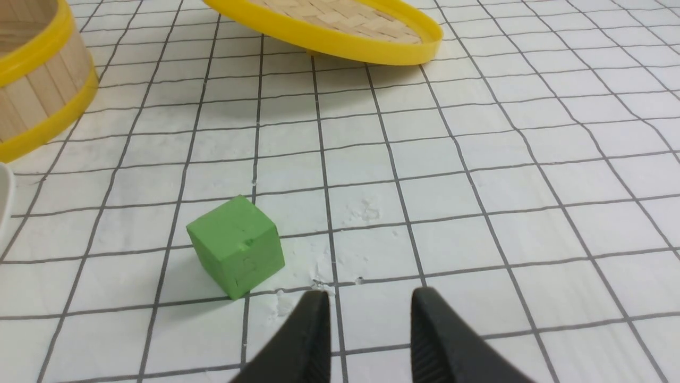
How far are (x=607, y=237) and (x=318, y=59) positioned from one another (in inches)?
11.36

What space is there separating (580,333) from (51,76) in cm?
38.8

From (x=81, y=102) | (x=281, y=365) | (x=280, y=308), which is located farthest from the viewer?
(x=81, y=102)

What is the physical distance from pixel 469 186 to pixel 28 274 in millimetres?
266

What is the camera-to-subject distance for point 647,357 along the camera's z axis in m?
0.223

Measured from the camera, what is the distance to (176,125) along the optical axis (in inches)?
14.81

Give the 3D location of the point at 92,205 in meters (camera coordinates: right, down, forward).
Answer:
(-0.167, 0.003, 0.313)

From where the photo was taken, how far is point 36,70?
34.5 centimetres

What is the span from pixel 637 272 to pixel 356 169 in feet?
0.577

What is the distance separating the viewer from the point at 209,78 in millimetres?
429

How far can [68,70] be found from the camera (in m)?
0.377

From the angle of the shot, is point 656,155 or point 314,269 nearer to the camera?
point 314,269

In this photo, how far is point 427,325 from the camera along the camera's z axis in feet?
0.312

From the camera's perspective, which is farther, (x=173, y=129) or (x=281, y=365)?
(x=173, y=129)

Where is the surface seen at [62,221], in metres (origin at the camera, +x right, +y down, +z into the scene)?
(-0.180, 0.013, 0.303)

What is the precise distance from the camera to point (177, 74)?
17.19 inches

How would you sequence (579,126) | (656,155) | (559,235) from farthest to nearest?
(579,126) > (656,155) > (559,235)

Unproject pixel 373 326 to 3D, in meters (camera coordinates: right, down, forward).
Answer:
(0.011, 0.063, 0.240)

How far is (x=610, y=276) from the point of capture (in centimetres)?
25.7

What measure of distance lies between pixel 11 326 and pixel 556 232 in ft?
0.981

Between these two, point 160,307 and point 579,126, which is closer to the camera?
point 160,307

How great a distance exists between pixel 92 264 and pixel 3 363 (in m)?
0.064

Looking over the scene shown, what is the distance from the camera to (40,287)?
26.6cm
